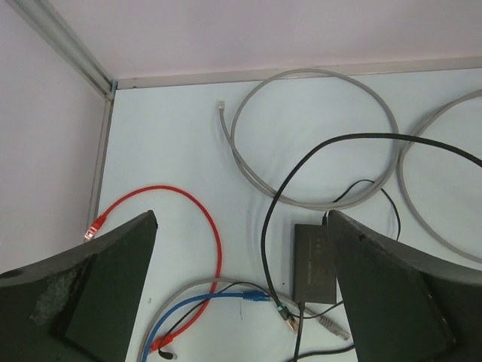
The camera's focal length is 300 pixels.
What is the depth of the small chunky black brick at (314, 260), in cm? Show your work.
Actual size ≈ 10.4 cm
Opposite edges: (314, 225), (314, 302)
Size in the image = 302 − 225 = 77 px
Depth = focal length × actual size / size in the image = 300 × 10.4 / 77 = 40.5 cm
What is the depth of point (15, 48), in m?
0.380
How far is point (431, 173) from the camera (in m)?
0.451
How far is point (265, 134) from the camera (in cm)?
50.5
